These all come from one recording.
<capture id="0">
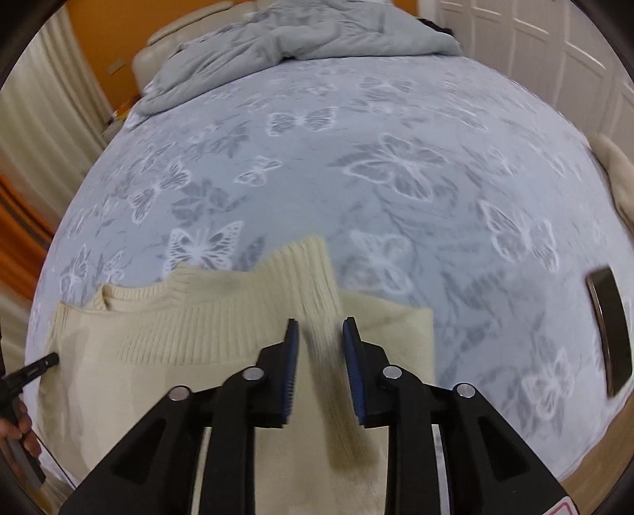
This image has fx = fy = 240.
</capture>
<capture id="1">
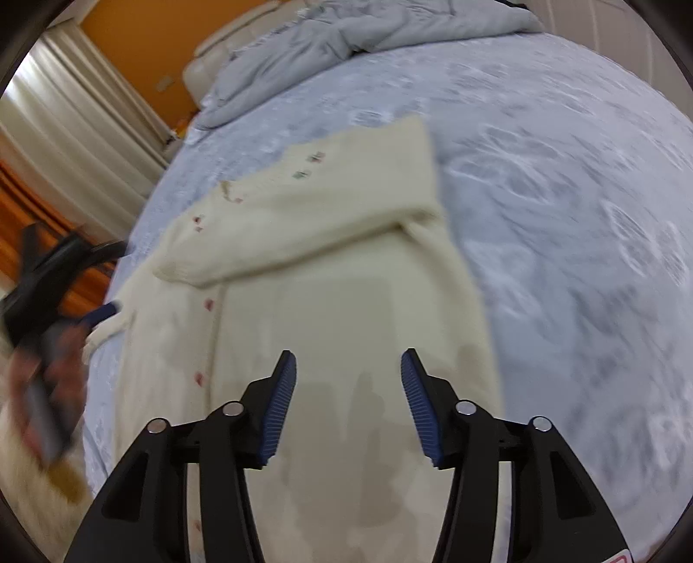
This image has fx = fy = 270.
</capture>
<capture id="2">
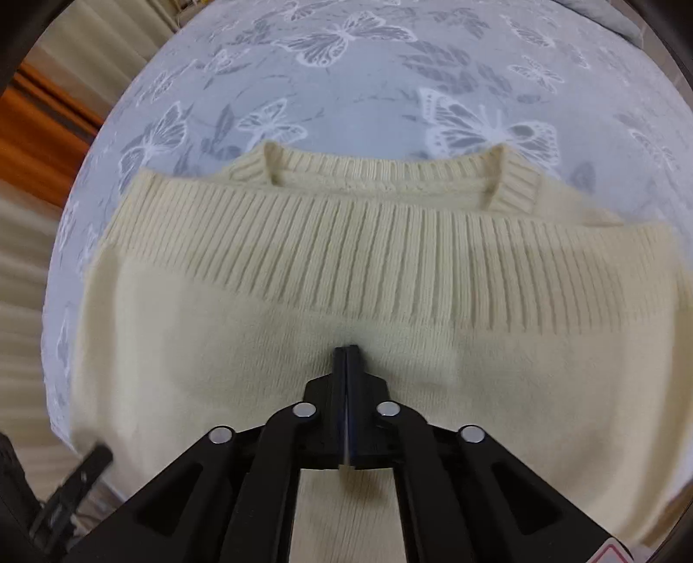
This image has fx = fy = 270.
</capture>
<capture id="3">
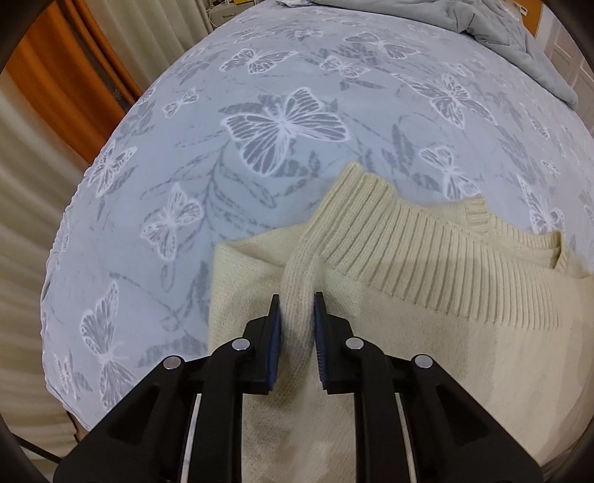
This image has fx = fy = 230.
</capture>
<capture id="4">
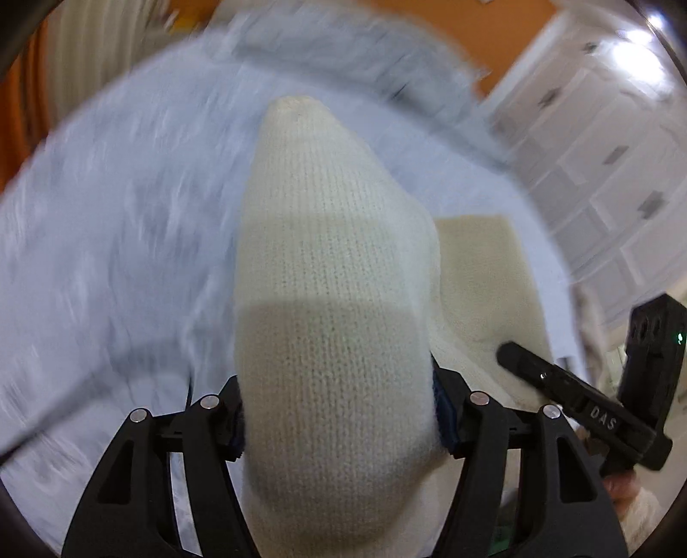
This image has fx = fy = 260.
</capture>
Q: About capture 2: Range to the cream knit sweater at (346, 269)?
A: Around 11.9 centimetres.
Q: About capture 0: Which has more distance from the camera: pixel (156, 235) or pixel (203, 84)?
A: Pixel (203, 84), it's more distant.
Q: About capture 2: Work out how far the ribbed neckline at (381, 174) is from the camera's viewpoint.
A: About 13.9 centimetres from the camera.
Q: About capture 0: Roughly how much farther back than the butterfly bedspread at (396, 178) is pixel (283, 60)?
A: Depth difference is 44.1 centimetres.
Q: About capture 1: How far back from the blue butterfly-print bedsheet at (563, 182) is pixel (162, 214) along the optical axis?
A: 36.6 centimetres, approximately.
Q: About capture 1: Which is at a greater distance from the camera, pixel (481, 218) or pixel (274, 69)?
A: I'd go with pixel (274, 69).
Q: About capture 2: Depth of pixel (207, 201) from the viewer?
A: Maybe 13.8 centimetres.
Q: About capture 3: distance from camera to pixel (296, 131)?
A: Depth: 20.6 centimetres.
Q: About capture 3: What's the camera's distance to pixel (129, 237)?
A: Roughly 18.3 centimetres from the viewpoint.
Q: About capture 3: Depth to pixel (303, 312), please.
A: 11.2 centimetres, roughly.
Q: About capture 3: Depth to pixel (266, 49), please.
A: 30.3 centimetres or so.
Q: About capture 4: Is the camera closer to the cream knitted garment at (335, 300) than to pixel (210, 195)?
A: yes
